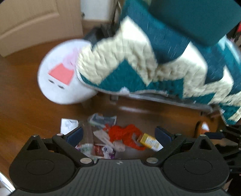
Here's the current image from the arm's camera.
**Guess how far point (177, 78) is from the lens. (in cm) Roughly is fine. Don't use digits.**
Twenty-five centimetres

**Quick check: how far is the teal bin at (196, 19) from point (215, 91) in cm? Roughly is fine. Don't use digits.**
Twenty-two centimetres

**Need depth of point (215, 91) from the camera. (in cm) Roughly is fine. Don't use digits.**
Twenty-five centimetres

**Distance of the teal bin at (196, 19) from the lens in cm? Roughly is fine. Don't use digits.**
Fifteen centimetres

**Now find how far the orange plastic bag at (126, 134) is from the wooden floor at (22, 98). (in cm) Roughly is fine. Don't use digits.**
Fifty-nine centimetres

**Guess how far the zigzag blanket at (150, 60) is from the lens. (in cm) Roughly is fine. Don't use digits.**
Twenty-one centimetres

